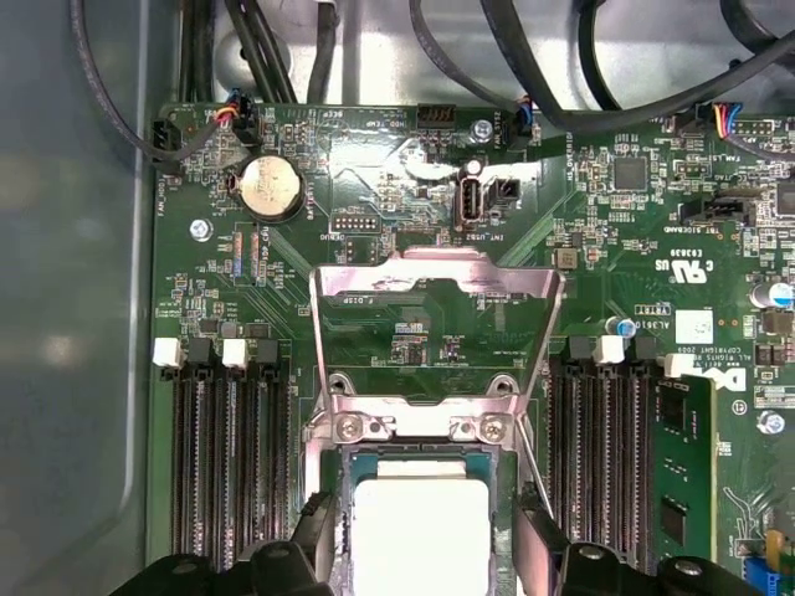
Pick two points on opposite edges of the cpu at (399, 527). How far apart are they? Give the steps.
True span: about 4.6 cm
Edge pixels: (349, 527), (491, 527)
Span in the image = 491 - 349 = 142 px
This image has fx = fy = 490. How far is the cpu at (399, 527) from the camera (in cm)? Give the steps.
Distance = focal length * true span / span in the image = 490 * 4.6 / 142 = 15.9 cm
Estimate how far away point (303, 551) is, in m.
0.10
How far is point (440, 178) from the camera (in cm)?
16.9
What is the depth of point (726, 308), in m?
0.17
